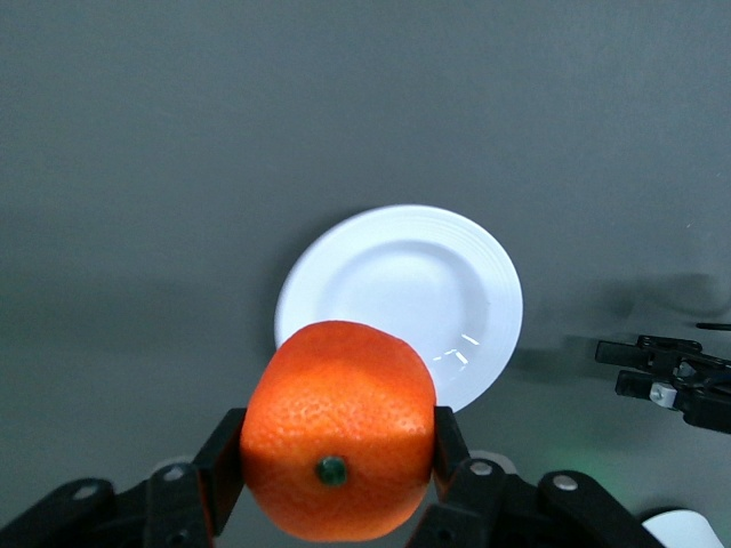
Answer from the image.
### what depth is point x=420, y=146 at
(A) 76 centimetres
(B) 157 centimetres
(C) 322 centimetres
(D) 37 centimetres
D

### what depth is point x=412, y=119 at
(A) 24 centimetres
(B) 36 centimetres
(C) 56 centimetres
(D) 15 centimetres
B

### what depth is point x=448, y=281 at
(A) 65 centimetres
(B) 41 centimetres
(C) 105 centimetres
B

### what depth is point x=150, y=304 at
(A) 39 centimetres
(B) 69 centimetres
A

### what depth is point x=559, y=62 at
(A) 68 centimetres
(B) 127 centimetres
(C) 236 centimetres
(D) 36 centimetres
D

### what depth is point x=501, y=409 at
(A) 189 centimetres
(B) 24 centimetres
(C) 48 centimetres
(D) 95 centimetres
C

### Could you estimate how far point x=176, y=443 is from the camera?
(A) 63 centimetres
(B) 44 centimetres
B

